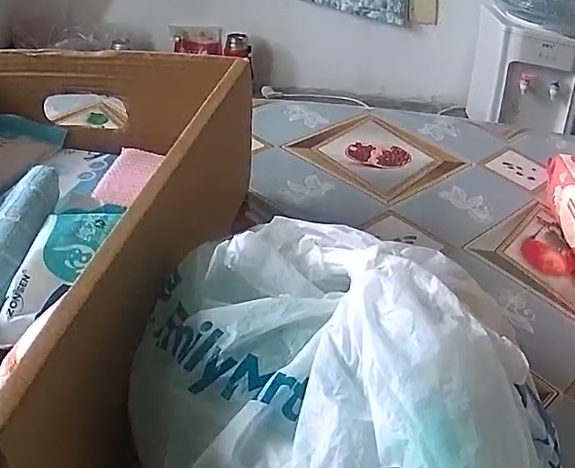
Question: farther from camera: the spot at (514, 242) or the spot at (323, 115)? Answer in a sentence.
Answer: Out of the spot at (514, 242) and the spot at (323, 115), the one further from the camera is the spot at (323, 115).

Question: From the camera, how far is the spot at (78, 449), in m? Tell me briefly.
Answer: The camera depth at the spot at (78, 449) is 0.263 metres.

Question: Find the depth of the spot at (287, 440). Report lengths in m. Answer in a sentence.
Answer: From the viewpoint of this photo, the spot at (287, 440) is 0.259 metres away.

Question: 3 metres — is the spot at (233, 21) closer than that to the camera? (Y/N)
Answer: Y

